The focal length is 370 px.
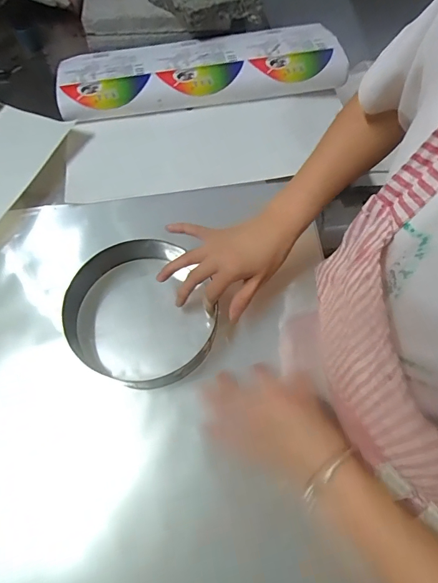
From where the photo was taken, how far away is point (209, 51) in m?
0.648

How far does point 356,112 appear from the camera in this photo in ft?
1.345

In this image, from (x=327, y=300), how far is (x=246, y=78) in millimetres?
459

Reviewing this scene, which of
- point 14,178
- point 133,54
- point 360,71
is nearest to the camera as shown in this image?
point 14,178

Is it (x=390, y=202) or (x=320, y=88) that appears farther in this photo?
(x=320, y=88)

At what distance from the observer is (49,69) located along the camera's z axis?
2.339 feet

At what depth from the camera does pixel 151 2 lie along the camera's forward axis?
67.8 centimetres

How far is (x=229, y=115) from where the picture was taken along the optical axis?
0.652 metres

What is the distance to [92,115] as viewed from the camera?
0.623 meters

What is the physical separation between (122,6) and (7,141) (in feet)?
1.105

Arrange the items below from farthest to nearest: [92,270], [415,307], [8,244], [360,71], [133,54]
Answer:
[360,71] > [133,54] > [8,244] > [92,270] > [415,307]

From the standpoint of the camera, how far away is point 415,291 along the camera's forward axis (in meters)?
0.233

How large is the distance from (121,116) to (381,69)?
17.41 inches

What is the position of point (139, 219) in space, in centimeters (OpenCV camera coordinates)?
(-12.0, -10.8, 55.9)

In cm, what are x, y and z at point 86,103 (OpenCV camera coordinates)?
(-21.8, -30.9, 61.0)

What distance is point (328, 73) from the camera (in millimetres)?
642

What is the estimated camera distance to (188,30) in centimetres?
68.3

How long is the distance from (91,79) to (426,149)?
0.582m

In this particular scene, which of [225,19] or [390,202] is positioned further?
[225,19]

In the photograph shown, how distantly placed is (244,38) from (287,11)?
0.260 metres

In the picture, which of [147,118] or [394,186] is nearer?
[394,186]

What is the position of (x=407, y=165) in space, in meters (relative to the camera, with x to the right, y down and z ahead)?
(0.121, -0.081, 0.236)

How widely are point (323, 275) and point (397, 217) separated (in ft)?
0.448
